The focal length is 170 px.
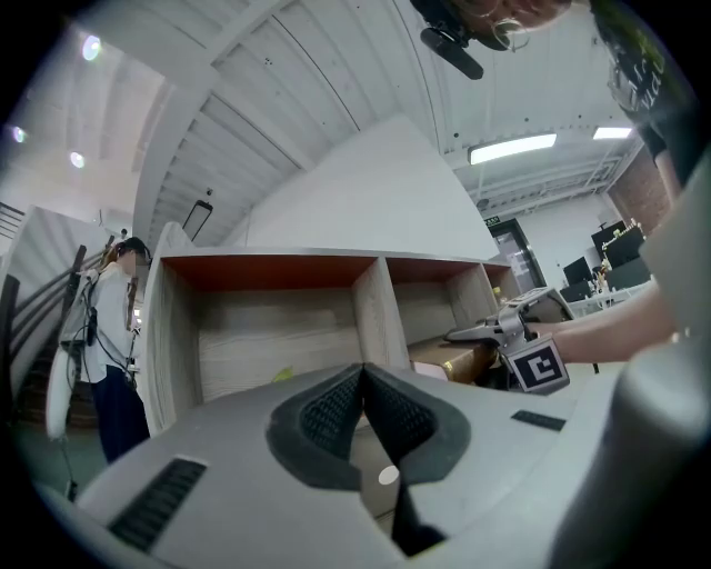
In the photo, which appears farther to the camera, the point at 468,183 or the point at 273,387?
the point at 468,183

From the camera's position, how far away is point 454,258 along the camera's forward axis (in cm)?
33.1

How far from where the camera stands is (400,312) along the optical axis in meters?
0.382

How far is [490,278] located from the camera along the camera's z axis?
1.741 feet

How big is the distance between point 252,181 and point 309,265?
2.038m

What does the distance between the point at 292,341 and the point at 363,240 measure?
0.751 metres

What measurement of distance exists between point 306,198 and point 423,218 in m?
1.011

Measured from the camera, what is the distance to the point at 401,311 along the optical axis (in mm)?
385

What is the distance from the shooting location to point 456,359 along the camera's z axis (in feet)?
0.598

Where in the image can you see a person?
[111,333]

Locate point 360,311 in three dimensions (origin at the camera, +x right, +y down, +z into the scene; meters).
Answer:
(0.004, 0.056, 0.318)

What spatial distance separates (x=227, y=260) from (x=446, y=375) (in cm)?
30.0

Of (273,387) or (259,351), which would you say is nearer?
(273,387)

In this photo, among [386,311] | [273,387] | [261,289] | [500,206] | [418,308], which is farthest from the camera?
[500,206]

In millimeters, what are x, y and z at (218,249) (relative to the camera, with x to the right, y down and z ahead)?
(-169, -40, 166)

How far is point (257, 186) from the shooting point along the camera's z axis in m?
1.609

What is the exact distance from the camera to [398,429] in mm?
69

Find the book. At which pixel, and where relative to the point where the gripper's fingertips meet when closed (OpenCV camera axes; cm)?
(446, 357), offset (10.7, 4.5, 8.6)

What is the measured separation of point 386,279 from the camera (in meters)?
0.241
